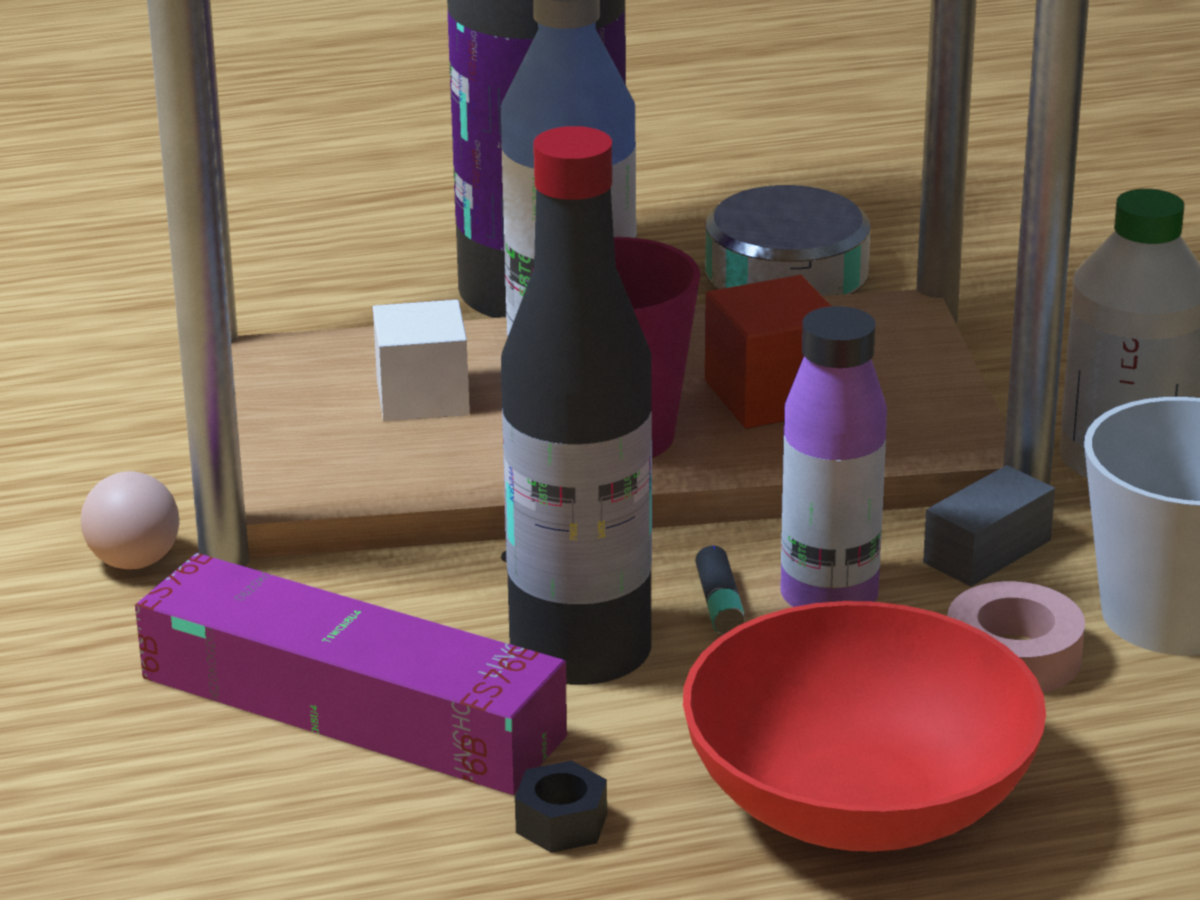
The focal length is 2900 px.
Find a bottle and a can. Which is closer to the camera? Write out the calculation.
Bottle: pixel (578, 430), depth ≈ 113.8 cm
Can: pixel (788, 239), depth ≈ 147.7 cm
Compare the depths: 113.8 < 147.7
Closer to the camera: bottle
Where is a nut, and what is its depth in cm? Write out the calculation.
Pixel: (561, 806)
Opposite edges: (515, 806), (606, 806)
Span in the image = 606 − 515 = 91 px
Physical span ≈ 3.5 cm
Depth = focal length × physical span / span in the image = 2900 × 3.5 / 91 = 111.5 cm
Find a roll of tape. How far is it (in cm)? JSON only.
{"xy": [1031, 620], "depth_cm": 122.1}
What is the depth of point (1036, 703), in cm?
111.0
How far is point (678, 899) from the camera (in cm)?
107.9
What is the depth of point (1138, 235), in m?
1.29
